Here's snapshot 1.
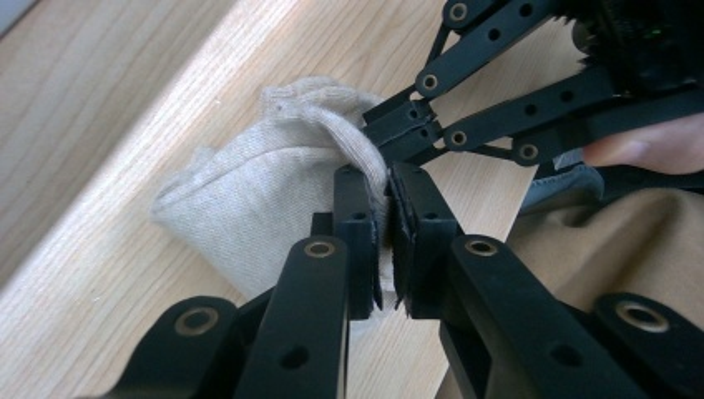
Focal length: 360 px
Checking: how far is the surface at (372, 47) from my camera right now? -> From the viewpoint of this photo, the surface at (372, 47) is 16.9 cm away.
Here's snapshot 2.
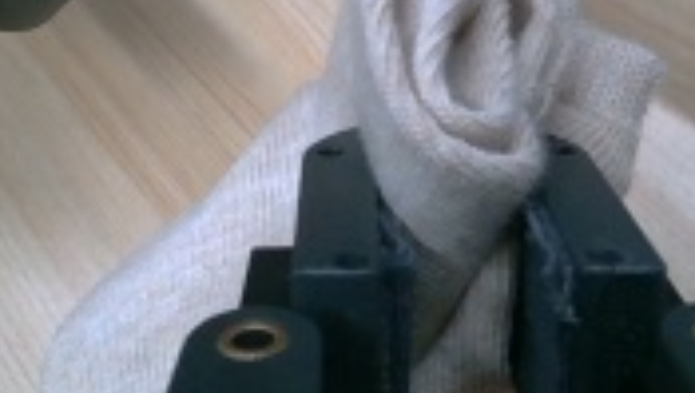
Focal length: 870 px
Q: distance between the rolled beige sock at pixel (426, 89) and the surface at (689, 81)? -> From the rolled beige sock at pixel (426, 89) to the surface at (689, 81) it is 11.0 cm.
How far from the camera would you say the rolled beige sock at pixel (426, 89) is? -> Measured from the camera, the rolled beige sock at pixel (426, 89) is 8.6 cm away.
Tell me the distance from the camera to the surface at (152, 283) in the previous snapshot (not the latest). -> The surface at (152, 283) in the previous snapshot (not the latest) sits 13.0 cm from the camera.
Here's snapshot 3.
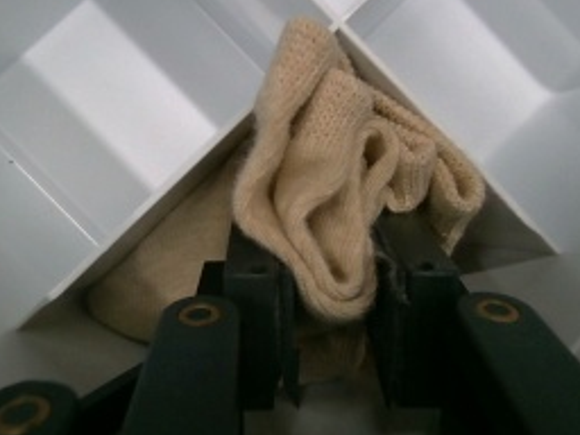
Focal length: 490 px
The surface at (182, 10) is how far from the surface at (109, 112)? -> The direct distance between the surface at (109, 112) and the surface at (182, 10) works out to 3.5 cm.
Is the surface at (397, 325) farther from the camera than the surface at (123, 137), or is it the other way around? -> Out of the surface at (397, 325) and the surface at (123, 137), the one further from the camera is the surface at (123, 137).
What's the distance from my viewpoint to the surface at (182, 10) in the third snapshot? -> The distance from the camera to the surface at (182, 10) in the third snapshot is 13.6 cm.
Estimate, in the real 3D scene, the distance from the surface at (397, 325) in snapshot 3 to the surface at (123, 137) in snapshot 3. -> Measured in 3D, the distance from the surface at (397, 325) in snapshot 3 to the surface at (123, 137) in snapshot 3 is 9.5 cm.
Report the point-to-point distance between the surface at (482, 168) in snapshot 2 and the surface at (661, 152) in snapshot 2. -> The straight-line distance between the surface at (482, 168) in snapshot 2 and the surface at (661, 152) in snapshot 2 is 10.1 cm.
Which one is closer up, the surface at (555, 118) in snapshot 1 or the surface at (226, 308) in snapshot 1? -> Measured from the camera, the closer of the surface at (555, 118) in snapshot 1 and the surface at (226, 308) in snapshot 1 is the surface at (226, 308) in snapshot 1.
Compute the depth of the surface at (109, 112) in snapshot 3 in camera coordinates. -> Looking through the camera, the surface at (109, 112) in snapshot 3 is about 13.5 cm away.
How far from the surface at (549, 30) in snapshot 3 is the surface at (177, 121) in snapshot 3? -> Taking depth into account, the surface at (177, 121) in snapshot 3 and the surface at (549, 30) in snapshot 3 are 11.4 cm apart.
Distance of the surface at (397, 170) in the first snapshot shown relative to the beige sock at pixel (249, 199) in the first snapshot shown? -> In the real scene, the beige sock at pixel (249, 199) in the first snapshot shown and the surface at (397, 170) in the first snapshot shown are separated by 4.7 cm, point to point.
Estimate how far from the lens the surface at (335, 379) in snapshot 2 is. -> The camera is separated from the surface at (335, 379) in snapshot 2 by 7.5 cm.
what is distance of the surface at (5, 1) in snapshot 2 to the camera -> Relative to the camera, the surface at (5, 1) in snapshot 2 sits at a depth of 15.0 cm.
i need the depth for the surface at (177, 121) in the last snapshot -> As far as I can tell, the surface at (177, 121) in the last snapshot is 13.7 cm from the camera.
